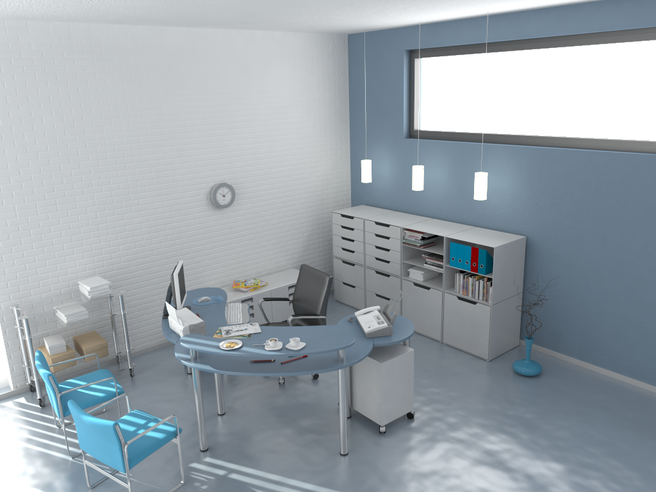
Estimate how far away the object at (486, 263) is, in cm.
537.8
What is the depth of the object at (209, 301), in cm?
517.9
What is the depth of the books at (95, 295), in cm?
521.3
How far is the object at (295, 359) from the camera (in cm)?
399.0
